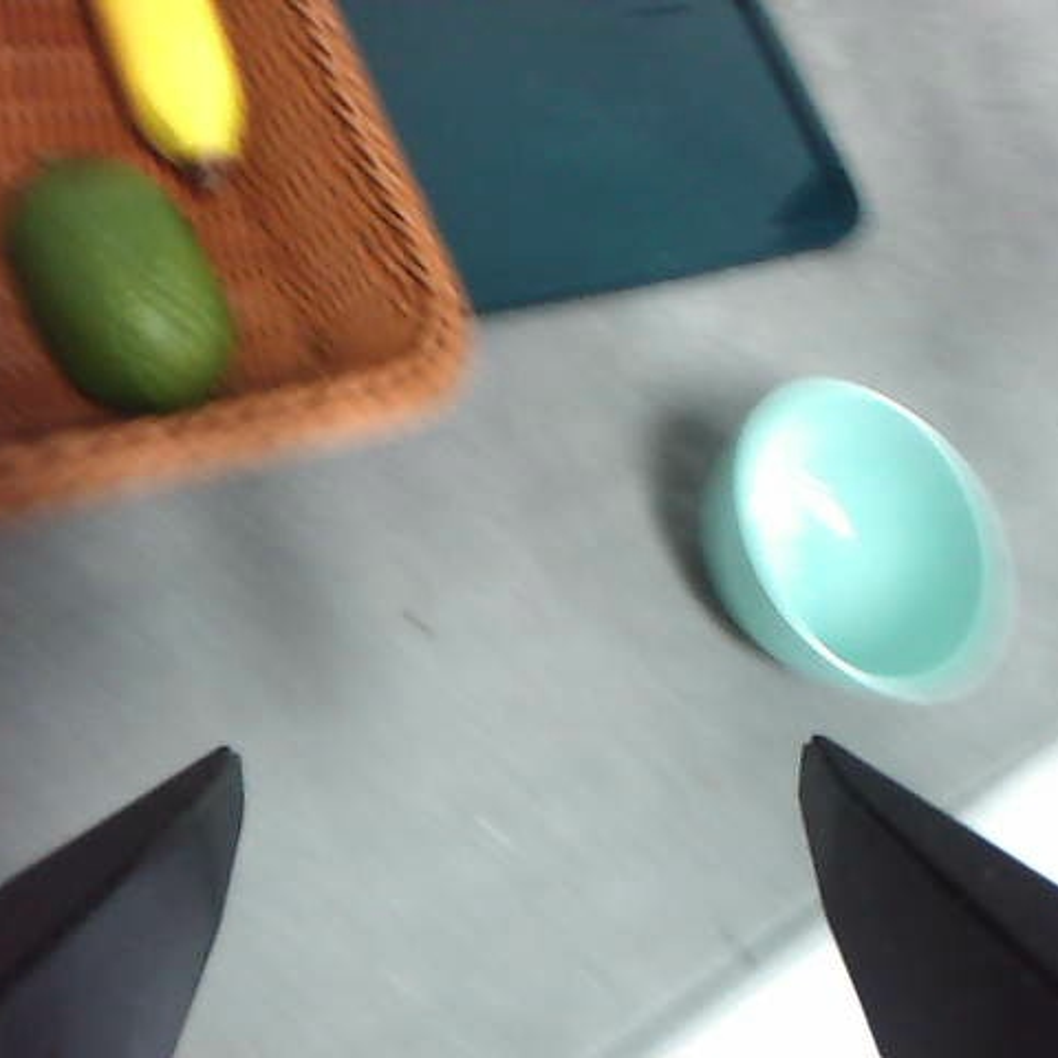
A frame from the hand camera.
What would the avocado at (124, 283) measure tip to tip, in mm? 79 millimetres
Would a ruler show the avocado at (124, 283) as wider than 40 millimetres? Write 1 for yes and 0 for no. 1
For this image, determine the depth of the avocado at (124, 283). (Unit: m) 0.277 metres
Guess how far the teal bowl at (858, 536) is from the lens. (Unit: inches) 17.2 inches
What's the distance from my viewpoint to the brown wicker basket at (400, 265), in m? 0.328 metres
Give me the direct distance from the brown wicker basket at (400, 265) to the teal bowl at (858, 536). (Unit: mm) 234 millimetres
